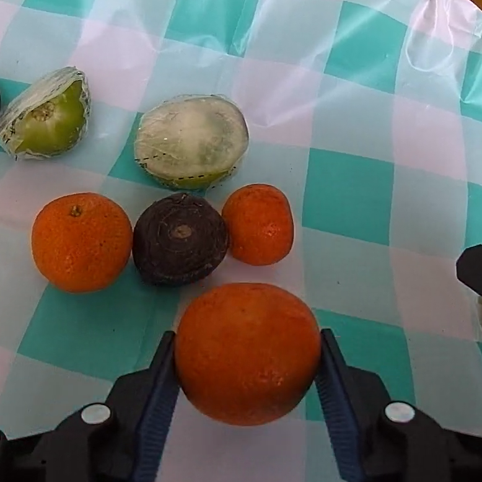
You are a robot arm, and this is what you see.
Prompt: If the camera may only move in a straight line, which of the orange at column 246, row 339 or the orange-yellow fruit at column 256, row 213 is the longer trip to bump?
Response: the orange-yellow fruit

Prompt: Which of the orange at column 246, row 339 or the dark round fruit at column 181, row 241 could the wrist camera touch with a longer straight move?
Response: the dark round fruit

